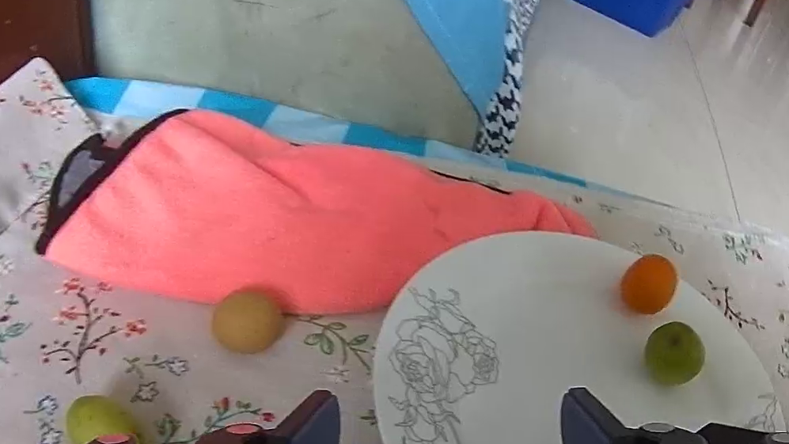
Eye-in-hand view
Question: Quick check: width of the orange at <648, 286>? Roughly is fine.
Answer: ~3 centimetres

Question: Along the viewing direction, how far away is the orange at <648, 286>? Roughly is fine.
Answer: ~30 centimetres

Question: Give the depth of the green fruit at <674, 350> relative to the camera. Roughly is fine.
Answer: ~27 centimetres

